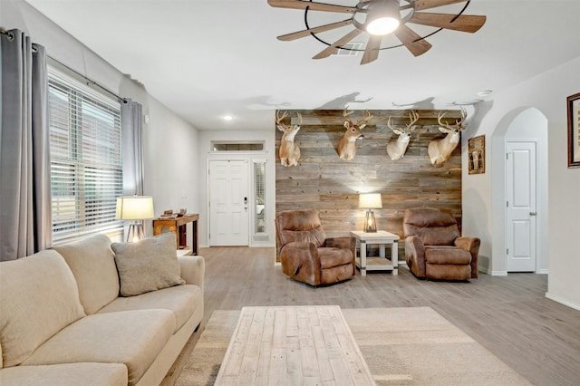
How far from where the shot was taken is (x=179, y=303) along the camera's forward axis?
7.61 ft

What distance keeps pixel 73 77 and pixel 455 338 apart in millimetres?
4101

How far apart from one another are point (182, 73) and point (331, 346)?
328 centimetres

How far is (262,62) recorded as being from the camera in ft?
11.1

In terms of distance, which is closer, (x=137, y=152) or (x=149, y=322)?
(x=149, y=322)

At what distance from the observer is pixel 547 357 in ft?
7.81

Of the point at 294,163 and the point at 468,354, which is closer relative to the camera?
the point at 468,354

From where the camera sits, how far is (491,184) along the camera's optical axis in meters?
4.75

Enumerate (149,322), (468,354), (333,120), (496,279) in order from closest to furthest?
(149,322)
(468,354)
(496,279)
(333,120)

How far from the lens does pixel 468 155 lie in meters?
5.29

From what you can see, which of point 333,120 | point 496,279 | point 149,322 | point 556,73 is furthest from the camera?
point 333,120

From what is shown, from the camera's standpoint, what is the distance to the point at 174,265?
8.93 feet

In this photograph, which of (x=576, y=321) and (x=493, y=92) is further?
(x=493, y=92)

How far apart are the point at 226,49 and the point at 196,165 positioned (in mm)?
4232

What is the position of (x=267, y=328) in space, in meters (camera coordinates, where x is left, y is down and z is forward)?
(0.14, 0.86, 2.02)

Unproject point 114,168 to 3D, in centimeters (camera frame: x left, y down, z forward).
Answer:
(204, -29, 369)

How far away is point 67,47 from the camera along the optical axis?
9.24 feet

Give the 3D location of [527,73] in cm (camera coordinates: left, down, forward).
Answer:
(-287, -144, 382)

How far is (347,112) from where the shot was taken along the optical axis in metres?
5.36

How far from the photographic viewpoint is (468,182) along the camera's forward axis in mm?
5285

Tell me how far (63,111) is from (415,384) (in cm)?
355

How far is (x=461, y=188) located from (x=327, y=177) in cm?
233

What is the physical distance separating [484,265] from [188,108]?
5352 millimetres
